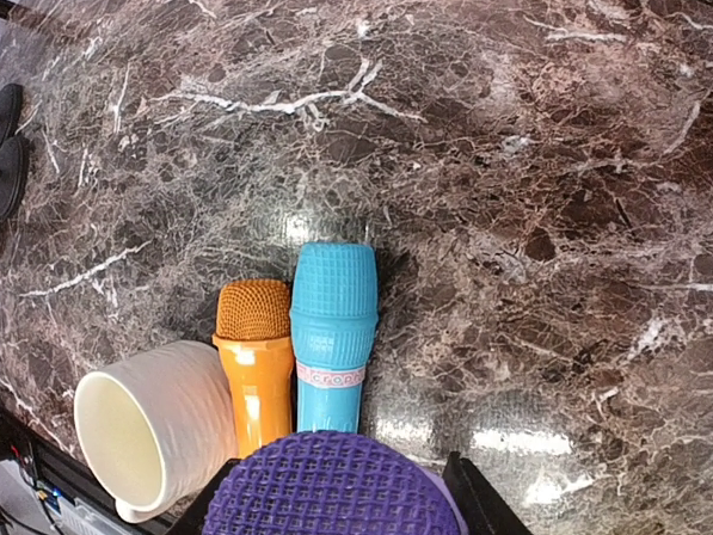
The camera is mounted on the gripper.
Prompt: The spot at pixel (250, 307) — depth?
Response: 207mm

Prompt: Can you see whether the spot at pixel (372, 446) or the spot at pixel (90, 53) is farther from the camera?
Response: the spot at pixel (90, 53)

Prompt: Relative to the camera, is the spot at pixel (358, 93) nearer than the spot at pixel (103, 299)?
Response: yes

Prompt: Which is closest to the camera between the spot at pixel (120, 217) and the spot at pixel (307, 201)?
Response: the spot at pixel (307, 201)

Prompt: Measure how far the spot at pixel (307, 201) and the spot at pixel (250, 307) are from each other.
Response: 74mm

